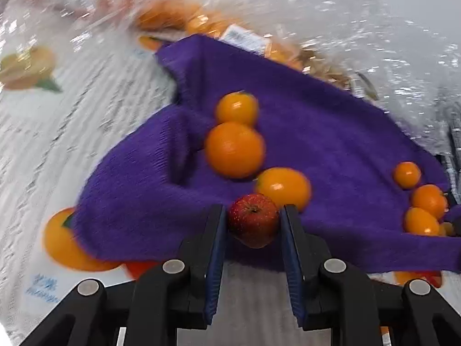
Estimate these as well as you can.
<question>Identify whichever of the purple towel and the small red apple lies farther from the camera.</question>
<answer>The purple towel.</answer>
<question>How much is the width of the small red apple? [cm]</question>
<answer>About 2.2 centimetres.</answer>
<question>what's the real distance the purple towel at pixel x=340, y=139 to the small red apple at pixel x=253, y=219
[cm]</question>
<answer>About 22.0 centimetres.</answer>
